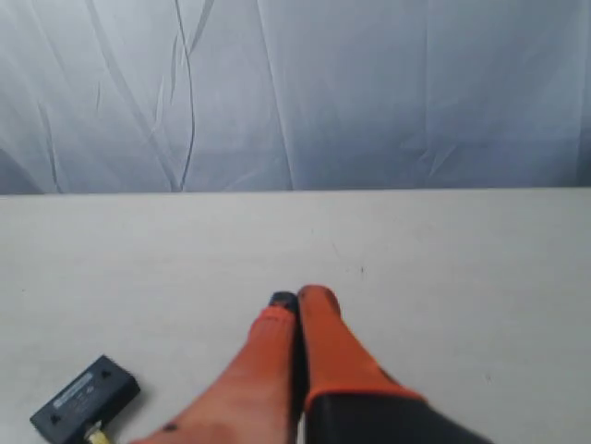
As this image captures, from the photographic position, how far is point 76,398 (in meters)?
0.443

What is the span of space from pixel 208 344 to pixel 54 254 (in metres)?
0.337

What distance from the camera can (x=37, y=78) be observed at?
878mm

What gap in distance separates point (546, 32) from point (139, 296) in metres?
0.647

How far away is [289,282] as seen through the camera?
1.859ft

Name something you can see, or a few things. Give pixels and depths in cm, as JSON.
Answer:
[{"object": "box", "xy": [86, 399], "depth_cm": 44.1}]

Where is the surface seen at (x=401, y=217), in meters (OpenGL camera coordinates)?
(0.150, -0.021, -0.639)

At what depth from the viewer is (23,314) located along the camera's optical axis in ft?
1.957

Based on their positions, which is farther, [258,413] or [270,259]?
[270,259]

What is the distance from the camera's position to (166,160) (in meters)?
0.925

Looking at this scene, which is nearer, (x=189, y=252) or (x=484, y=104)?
(x=189, y=252)

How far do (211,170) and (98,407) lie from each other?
54.4 cm

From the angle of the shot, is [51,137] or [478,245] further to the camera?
[51,137]

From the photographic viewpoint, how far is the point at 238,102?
804 mm

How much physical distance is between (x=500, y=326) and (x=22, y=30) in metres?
0.894

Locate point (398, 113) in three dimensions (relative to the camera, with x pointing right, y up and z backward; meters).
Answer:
(0.168, 0.145, -0.739)

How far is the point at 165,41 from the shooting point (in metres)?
0.771

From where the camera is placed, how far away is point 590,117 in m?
0.677
